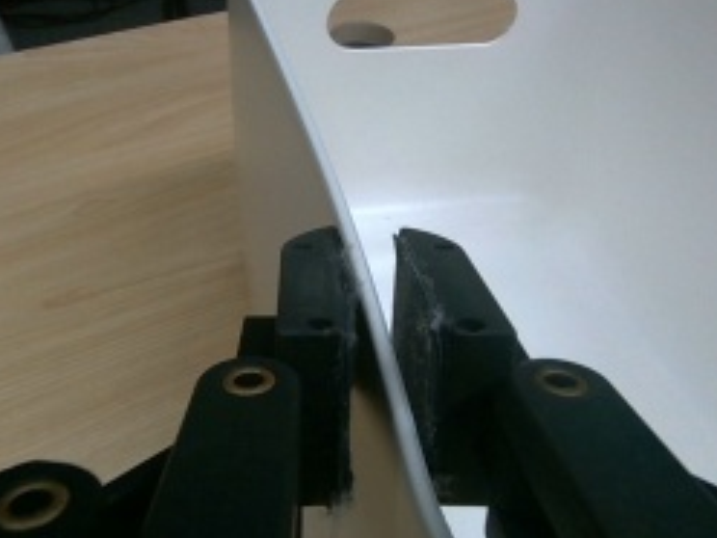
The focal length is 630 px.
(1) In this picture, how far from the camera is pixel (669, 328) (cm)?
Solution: Roughly 27.2cm from the viewpoint.
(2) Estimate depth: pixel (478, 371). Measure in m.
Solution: About 0.077m from the camera.
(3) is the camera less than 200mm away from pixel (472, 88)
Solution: no
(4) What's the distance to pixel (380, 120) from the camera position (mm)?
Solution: It's 302mm away.
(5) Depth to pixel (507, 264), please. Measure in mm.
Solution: Close to 302mm.
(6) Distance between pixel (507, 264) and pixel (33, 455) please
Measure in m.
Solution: Around 0.216m.
